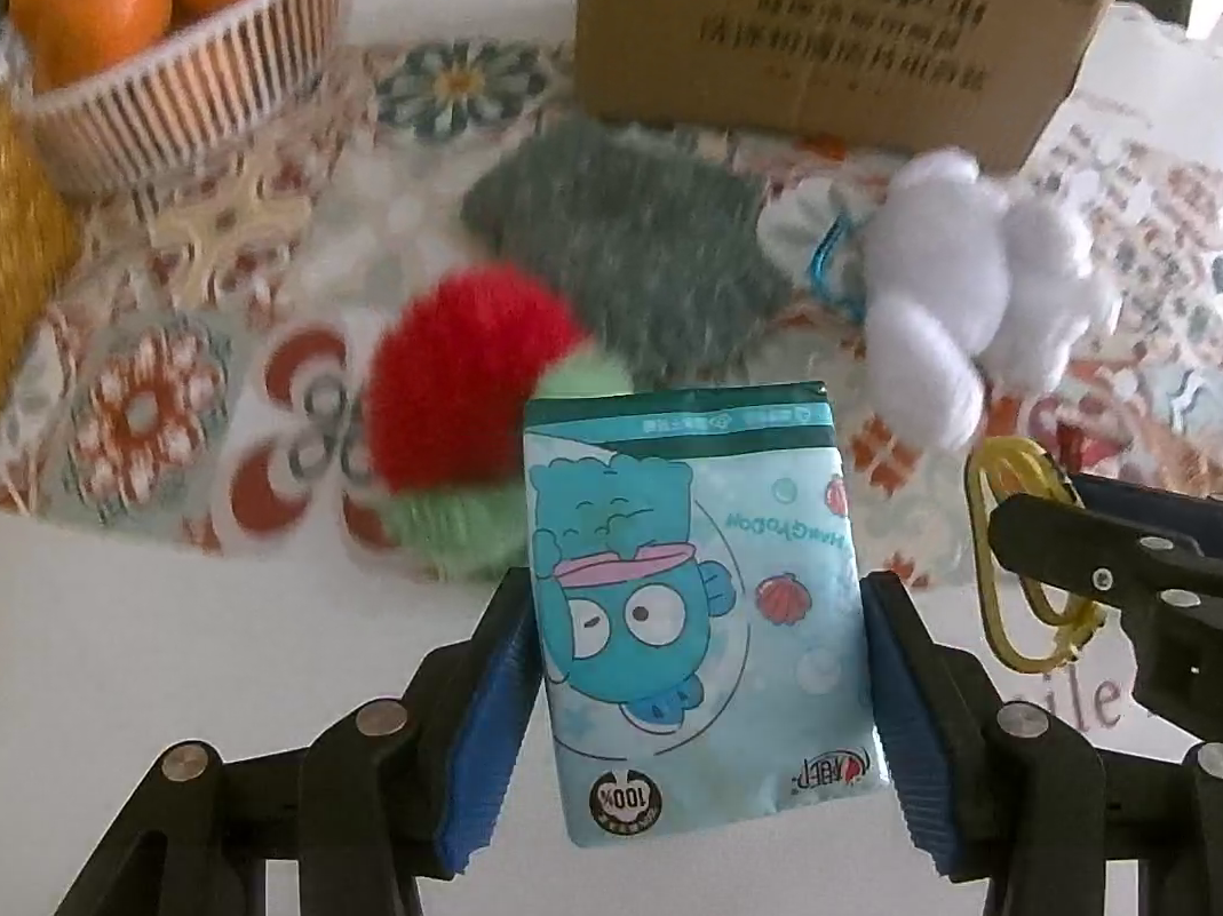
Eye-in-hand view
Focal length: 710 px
With the gripper camera view in mind, would the teal packet be narrower than 0.11 meters? Format: JSON
=> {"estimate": true}
quick one: in the image, would the patterned cloth near x=183, y=401 go down or up to get to the teal packet? Format: JSON
=> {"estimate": "down"}
With respect to the teal packet, is the patterned cloth near x=183, y=401 on the right or the left as seen in the photo? Format: JSON
=> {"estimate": "left"}
Does the teal packet lie farther from the camera than the patterned cloth near x=183, y=401, or closer to it? Format: JSON
=> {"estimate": "closer"}
